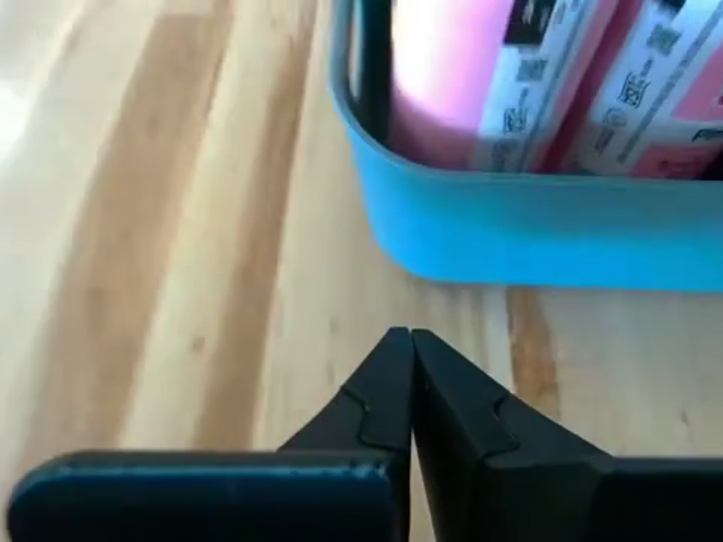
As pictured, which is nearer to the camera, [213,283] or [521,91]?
[521,91]

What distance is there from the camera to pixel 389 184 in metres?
0.13

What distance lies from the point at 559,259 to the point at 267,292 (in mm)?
104

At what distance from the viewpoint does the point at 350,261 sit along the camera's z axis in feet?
0.63

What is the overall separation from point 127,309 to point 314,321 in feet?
0.23

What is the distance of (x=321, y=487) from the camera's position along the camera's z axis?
3.4cm

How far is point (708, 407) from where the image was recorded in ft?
0.53

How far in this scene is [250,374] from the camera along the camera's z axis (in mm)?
170

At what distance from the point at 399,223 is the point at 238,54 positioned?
0.525 feet

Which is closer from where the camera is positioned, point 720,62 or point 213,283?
point 720,62

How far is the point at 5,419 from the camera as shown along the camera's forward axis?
0.16m

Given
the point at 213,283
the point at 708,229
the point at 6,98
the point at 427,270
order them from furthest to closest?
1. the point at 6,98
2. the point at 213,283
3. the point at 427,270
4. the point at 708,229

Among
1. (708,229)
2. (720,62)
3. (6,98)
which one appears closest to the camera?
(720,62)

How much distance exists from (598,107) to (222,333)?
0.459 feet

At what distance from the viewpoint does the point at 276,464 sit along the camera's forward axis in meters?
0.04

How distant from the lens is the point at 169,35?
0.26 m

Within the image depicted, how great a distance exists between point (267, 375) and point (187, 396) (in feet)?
0.09

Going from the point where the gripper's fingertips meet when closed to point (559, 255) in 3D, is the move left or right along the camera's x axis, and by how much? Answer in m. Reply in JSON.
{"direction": "right", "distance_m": 0.050}

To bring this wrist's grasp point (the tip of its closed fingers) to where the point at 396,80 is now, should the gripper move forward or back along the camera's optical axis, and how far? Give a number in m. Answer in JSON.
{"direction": "forward", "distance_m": 0.019}

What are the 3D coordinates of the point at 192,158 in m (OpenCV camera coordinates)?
(-0.075, -0.050, 0.216)

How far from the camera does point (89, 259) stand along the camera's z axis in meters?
0.19

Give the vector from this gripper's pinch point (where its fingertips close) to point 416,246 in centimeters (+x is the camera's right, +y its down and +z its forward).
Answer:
(0.6, -2.8, 4.3)

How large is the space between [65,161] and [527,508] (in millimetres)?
237

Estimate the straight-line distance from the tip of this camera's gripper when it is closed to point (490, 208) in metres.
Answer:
0.05

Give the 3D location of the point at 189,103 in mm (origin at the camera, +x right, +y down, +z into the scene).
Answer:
(-82, -80, 232)

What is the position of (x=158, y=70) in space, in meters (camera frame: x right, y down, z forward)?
(-0.101, -0.100, 0.243)
